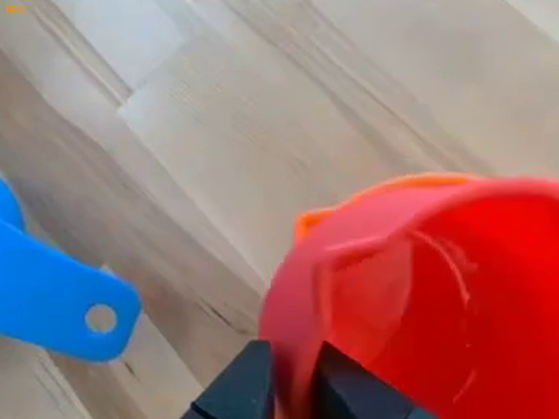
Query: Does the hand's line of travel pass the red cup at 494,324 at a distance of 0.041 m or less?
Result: No
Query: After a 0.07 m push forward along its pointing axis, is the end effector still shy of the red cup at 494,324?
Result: No
